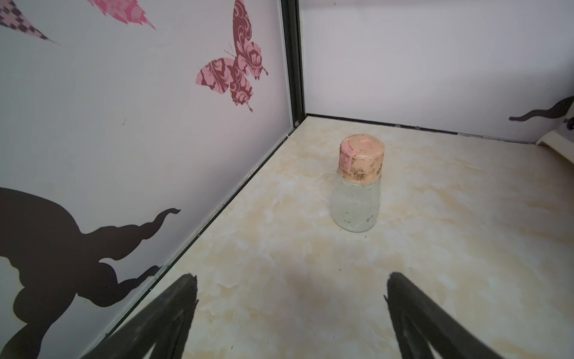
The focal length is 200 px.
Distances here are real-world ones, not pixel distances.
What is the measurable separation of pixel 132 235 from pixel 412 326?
0.326 m

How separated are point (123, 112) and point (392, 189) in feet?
1.230

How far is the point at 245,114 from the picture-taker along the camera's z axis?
415mm

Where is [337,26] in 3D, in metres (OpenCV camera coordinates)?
(0.104, -0.290, 0.424)

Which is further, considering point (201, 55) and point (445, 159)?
point (445, 159)

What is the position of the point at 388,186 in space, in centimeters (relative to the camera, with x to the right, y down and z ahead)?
(15.8, 2.0, 31.7)

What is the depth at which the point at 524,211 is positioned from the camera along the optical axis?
26.0 cm

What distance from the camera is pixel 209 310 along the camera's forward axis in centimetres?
21.3

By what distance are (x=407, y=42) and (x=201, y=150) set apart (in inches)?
17.19

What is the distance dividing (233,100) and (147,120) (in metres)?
0.158

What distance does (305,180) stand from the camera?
0.345 m

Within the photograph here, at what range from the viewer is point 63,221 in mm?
208

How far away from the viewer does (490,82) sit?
14.77 inches

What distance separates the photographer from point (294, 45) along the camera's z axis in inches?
18.21

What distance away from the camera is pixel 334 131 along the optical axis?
0.453 m

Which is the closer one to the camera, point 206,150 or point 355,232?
point 355,232
